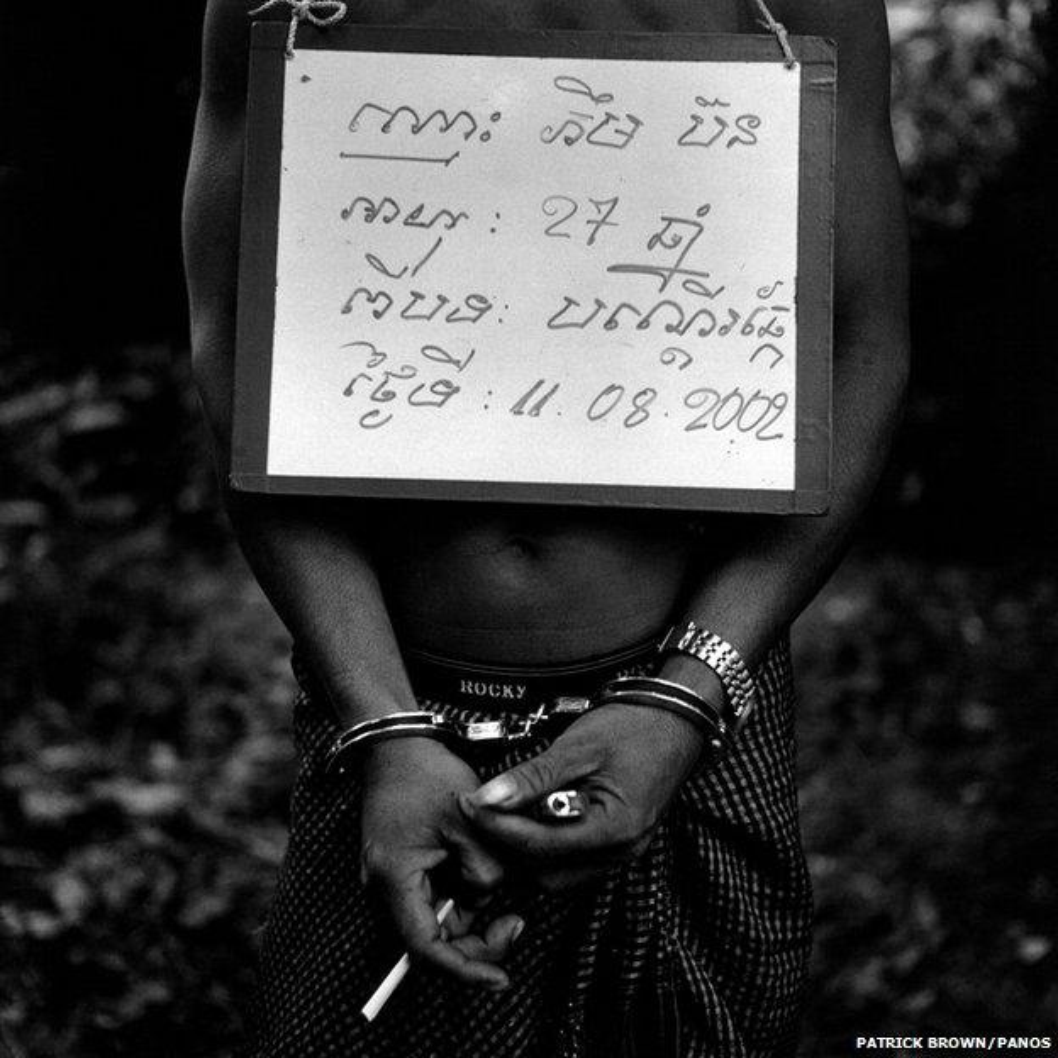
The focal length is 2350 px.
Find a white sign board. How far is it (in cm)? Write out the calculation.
Position in the image: (534, 280)
Edges: (245, 265), (824, 295)
Size in pixels = sqrt((824 - 245)^2 + (295 - 265)^2) = 580 px
Real size ≈ 31.7 cm
Distance from the camera = focal length * real size / size in pixels = 2350 * 31.7 / 580 = 128.4 cm
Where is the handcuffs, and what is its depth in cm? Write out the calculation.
Position in the image: (573, 709)
Edges: (326, 760), (753, 682)
Size in pixels = sqrt((753 - 326)^2 + (760 - 682)^2) = 434 px
Real size ≈ 24.0 cm
Distance from the camera = focal length * real size / size in pixels = 2350 * 24.0 / 434 = 130.0 cm
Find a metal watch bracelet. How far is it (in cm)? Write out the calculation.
Position in the image: (719, 667)
Edges: (677, 624), (751, 711)
Size in pixels = sqrt((751 - 677)^2 + (711 - 624)^2) = 114 px
Real size ≈ 6.3 cm
Distance from the camera = focal length * real size / size in pixels = 2350 * 6.3 / 114 = 129.9 cm
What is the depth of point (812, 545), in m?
1.35
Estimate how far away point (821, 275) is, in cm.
128.4
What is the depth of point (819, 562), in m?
1.35
